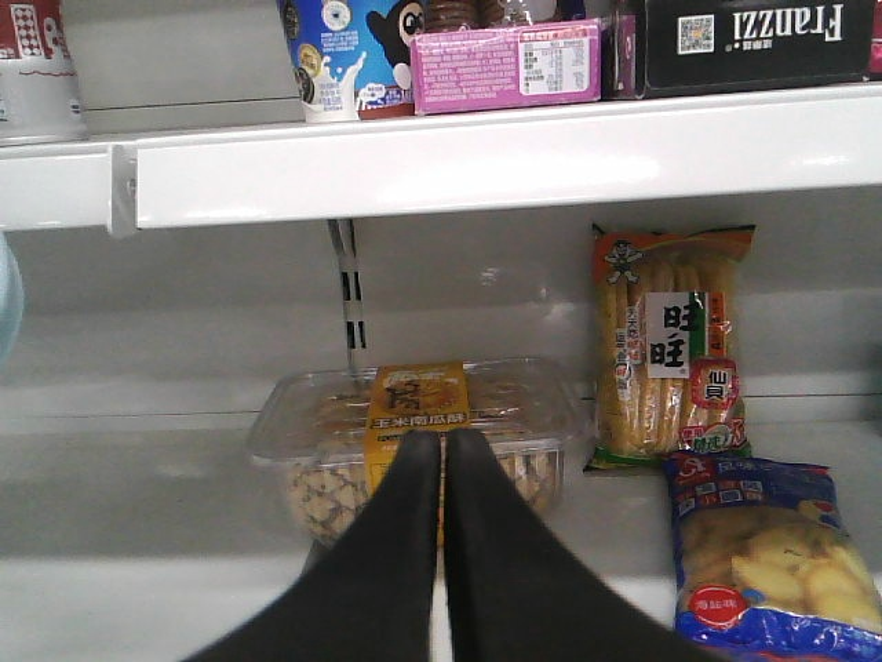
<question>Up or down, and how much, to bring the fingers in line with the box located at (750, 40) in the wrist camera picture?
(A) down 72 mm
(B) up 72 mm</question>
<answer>B</answer>
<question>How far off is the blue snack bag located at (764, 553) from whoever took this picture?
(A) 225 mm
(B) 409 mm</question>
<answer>B</answer>
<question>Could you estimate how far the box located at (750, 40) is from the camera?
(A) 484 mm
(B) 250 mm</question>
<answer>B</answer>
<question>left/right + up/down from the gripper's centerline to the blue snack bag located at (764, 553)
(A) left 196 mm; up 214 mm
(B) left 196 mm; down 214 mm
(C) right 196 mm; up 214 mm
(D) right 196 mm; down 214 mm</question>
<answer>D</answer>
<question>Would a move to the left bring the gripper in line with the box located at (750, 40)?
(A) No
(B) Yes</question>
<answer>A</answer>
